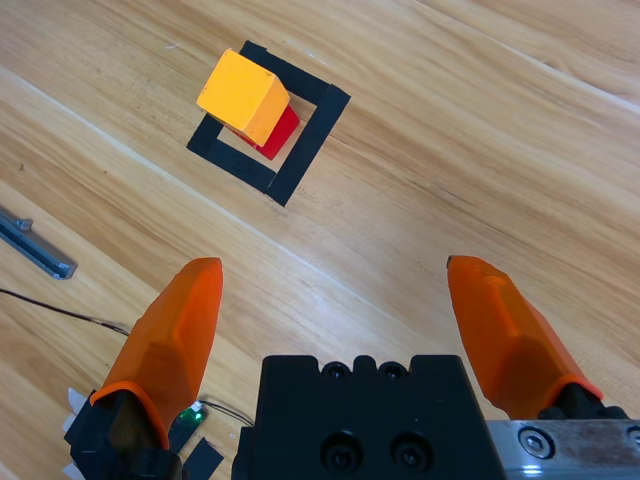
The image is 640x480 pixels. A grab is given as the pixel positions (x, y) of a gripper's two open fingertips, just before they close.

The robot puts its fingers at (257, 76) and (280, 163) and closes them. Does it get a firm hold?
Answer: No

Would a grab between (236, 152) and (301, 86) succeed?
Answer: Yes

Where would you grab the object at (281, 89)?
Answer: [[205, 128], [297, 74]]

